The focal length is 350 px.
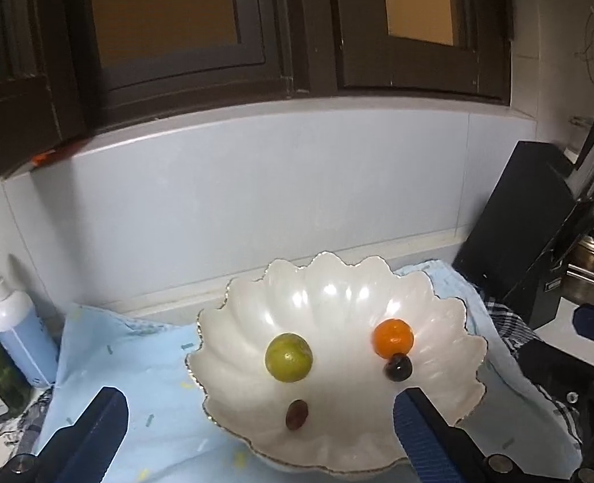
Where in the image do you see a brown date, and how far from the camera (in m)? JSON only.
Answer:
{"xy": [297, 413], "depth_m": 0.290}

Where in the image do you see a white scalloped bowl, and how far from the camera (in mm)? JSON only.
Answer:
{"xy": [338, 281], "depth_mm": 429}

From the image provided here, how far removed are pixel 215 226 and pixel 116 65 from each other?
0.912 ft

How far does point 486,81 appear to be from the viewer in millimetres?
502

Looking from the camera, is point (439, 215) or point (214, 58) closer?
point (214, 58)

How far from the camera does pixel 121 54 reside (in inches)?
15.63

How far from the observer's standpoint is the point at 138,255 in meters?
0.375

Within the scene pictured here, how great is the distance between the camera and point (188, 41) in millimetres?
423

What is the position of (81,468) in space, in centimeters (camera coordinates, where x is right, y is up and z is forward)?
(-5.3, -5.5, 6.2)

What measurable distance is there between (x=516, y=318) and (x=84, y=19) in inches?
27.56

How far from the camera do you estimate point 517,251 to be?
1.264ft

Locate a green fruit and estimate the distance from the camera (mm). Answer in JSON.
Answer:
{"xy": [289, 358], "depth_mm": 320}

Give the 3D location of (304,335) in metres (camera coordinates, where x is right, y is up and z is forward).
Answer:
(0.009, -0.108, 0.398)

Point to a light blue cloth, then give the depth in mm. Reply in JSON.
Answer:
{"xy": [162, 477], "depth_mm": 242}

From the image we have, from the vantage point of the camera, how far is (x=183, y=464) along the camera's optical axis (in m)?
0.256

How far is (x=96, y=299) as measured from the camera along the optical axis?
0.378 meters

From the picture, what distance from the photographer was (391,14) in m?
0.416

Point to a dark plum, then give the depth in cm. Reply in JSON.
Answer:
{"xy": [398, 367], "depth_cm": 32.5}

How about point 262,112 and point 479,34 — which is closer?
point 262,112

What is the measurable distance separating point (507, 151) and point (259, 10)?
1.421 feet

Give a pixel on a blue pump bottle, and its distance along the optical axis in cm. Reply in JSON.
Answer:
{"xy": [17, 321], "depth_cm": 28.0}

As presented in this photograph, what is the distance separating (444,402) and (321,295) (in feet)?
0.645

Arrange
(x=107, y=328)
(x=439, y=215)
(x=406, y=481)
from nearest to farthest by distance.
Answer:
(x=406, y=481), (x=107, y=328), (x=439, y=215)
